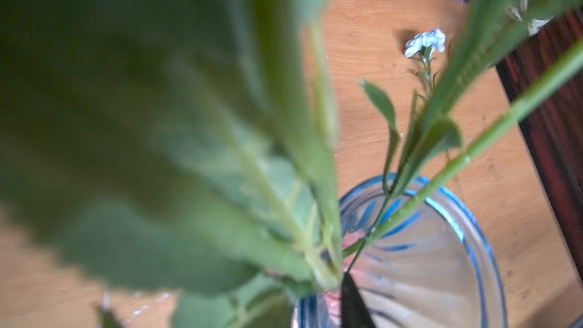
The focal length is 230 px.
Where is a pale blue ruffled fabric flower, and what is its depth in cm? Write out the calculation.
Pixel: (433, 38)
Edge pixels: (405, 46), (445, 39)
Size in the image = √((445 - 405)² + (46 - 39)²) = 41 px
Real size ≈ 7.3 cm
Depth = focal length × real size / size in the image = 230 × 7.3 / 41 = 41.0 cm
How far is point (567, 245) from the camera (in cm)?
50.9
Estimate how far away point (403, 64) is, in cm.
45.5
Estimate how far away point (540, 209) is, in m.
0.502
